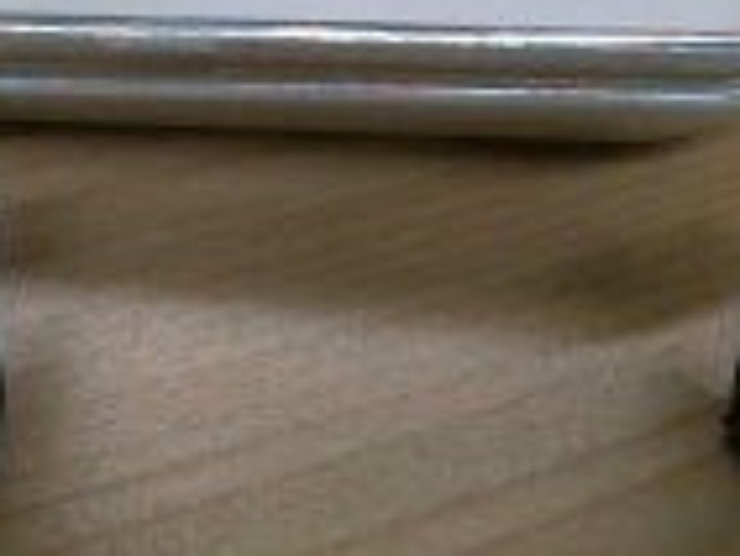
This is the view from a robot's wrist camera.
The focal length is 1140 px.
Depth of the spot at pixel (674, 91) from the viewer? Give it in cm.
10.0 centimeters
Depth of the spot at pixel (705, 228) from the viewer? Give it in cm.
11.9 centimeters
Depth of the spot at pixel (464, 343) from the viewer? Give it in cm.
11.1 centimeters
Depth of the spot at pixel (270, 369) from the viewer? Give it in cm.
10.8 centimeters
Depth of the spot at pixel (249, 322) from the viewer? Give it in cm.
11.0 centimeters
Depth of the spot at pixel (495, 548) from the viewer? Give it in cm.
10.4 centimeters
